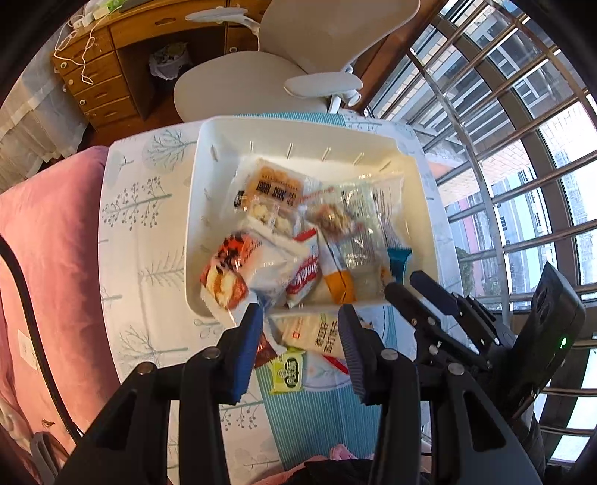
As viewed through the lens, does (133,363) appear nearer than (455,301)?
No

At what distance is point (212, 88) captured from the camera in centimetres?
56.3

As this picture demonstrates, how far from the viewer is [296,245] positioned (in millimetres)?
199

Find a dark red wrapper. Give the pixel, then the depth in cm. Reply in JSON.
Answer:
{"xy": [266, 349], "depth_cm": 27.7}

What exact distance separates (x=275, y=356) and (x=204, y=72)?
0.870 metres

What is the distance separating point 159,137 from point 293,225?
11.68 inches

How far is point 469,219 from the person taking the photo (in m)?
0.494

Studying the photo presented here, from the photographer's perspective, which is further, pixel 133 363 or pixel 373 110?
pixel 373 110

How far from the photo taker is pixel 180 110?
541mm

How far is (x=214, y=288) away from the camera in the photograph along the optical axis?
190mm

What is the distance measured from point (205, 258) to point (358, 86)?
1.687 feet

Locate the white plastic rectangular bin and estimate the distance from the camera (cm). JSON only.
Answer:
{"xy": [299, 131], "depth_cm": 29.1}

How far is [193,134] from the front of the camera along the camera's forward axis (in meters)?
0.330

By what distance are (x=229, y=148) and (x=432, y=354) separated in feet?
1.152

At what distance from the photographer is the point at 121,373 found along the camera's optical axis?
23.8 cm

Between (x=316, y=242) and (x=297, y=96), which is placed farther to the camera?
(x=297, y=96)

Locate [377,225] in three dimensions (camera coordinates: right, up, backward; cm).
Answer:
(11.0, 3.7, -30.0)

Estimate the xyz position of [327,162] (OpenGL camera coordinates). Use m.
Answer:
(0.053, 0.154, -0.369)

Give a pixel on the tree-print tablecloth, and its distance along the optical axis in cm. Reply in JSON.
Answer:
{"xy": [142, 231], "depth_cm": 28.7}

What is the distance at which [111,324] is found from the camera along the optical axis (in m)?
0.250
